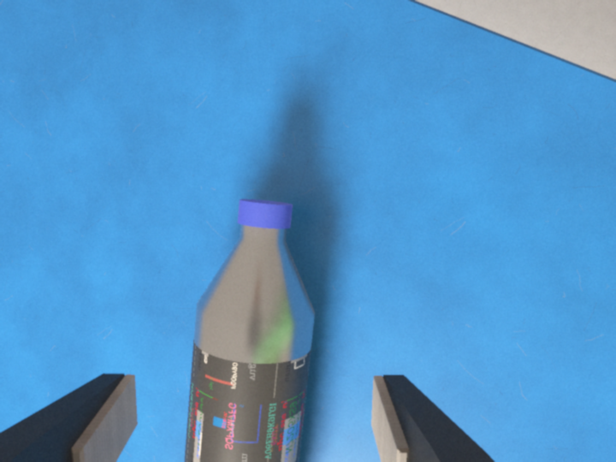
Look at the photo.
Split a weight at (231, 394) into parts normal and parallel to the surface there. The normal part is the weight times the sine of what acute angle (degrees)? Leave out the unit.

85

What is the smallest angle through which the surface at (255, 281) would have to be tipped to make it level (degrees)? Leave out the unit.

32

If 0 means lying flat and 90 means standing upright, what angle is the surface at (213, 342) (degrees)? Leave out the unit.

17

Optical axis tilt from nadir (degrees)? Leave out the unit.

17

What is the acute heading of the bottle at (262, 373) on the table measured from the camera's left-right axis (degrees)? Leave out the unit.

84

